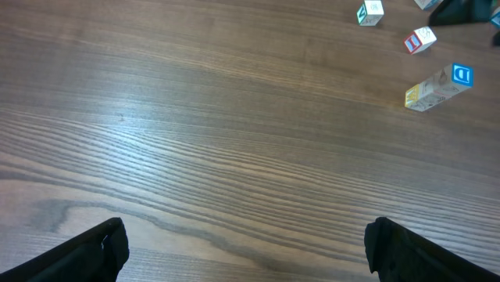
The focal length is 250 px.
Q1. Exceeds 1.7cm in width: the cube @ (451, 81)? Yes or no?
A1. yes

Q2. Depth reading at the cube @ (451, 81)? Tell me briefly.
A2. 33.4cm or so.

